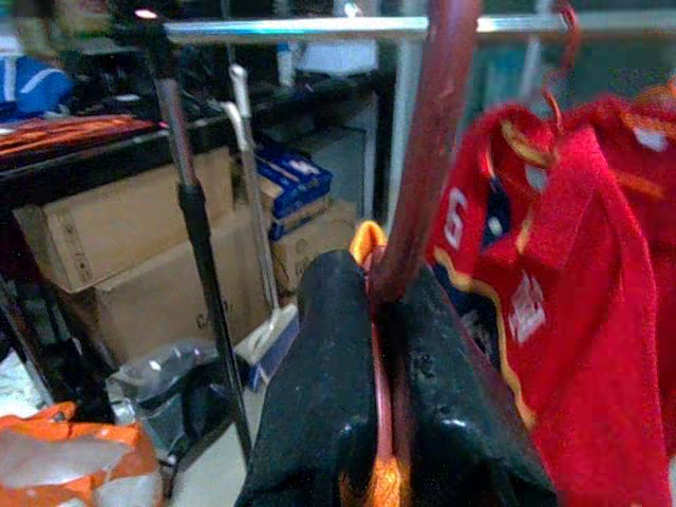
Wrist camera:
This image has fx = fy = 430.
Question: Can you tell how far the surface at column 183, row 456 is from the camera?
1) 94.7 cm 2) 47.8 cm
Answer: 1) 94.7 cm

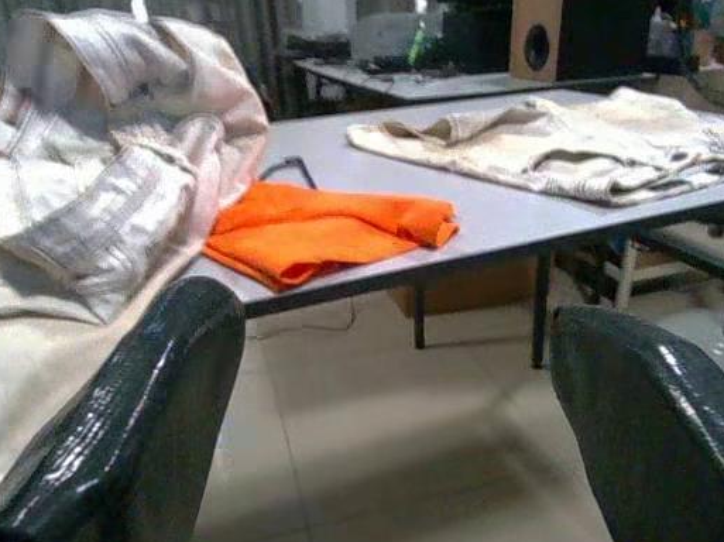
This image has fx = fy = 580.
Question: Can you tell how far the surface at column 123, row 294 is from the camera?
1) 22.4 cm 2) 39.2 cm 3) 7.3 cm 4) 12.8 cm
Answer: 2) 39.2 cm

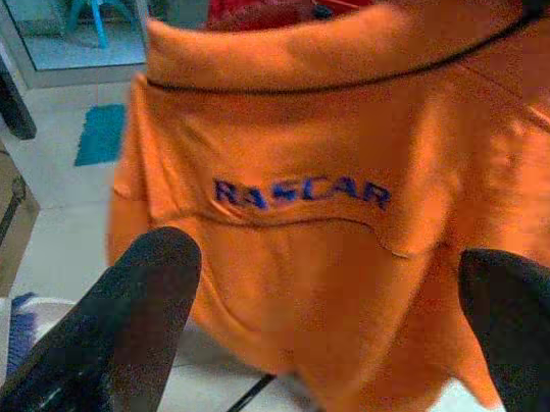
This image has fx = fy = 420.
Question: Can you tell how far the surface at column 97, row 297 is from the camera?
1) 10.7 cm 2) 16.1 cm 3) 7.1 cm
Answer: 3) 7.1 cm

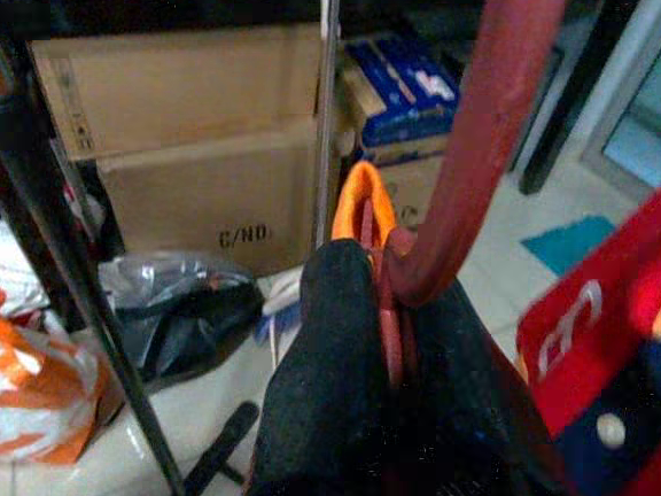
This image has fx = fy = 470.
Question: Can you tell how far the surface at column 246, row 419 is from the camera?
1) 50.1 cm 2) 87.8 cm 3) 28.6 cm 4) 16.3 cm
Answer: 2) 87.8 cm

